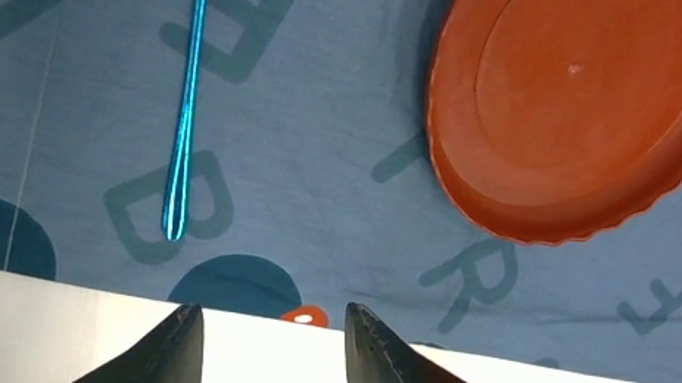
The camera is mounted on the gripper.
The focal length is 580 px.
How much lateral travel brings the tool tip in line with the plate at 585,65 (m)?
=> 0.150 m to the right.
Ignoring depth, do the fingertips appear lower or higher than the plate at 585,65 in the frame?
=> The fingertips are lower in the frame.
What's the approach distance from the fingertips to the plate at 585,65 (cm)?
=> 16.2 cm along the approach axis.
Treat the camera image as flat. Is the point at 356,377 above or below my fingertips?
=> In the camera image, the point at 356,377 is below the fingertips.
